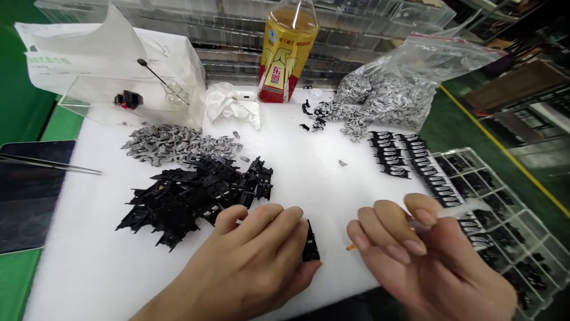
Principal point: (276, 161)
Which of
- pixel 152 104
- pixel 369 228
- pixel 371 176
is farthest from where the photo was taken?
pixel 371 176

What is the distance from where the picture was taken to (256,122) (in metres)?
0.23

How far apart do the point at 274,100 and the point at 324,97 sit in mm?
135

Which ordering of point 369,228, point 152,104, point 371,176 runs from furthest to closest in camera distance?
point 371,176, point 152,104, point 369,228

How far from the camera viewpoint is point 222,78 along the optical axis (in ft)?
0.97

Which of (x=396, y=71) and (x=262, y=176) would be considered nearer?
(x=262, y=176)

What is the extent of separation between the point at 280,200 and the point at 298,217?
69 mm

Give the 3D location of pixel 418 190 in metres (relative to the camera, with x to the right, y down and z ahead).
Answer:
(0.247, 0.067, 0.246)

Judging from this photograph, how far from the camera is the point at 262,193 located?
18.6 centimetres

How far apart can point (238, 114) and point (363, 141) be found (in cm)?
23.5

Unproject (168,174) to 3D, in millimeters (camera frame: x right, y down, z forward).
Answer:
(-130, 20, 170)

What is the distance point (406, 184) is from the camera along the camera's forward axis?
24.6 cm

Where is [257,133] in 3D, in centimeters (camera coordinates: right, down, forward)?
(-3.1, -6.3, 23.8)

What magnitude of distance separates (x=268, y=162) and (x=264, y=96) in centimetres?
17.1

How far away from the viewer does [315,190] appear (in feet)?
0.71

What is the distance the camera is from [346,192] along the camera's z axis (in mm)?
222

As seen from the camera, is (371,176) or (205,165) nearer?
(205,165)

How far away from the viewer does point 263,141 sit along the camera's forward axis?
0.23 metres

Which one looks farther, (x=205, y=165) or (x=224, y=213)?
(x=205, y=165)

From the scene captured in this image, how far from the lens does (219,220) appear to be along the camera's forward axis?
0.429ft

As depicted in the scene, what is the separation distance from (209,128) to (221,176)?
11.4 cm

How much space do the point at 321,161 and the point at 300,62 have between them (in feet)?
0.64

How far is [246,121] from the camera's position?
23.5cm
